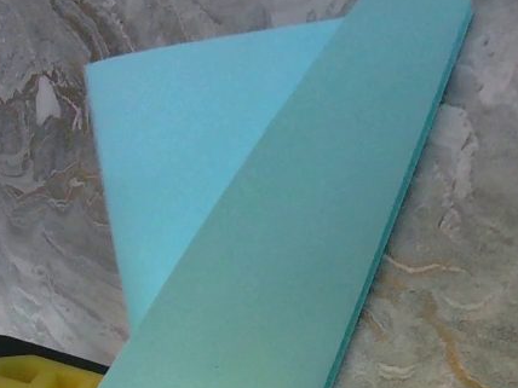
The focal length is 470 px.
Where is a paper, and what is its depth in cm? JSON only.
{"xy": [236, 348], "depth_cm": 9.6}
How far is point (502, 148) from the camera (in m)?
0.079
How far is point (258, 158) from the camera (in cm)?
9.5
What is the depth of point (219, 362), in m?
0.096
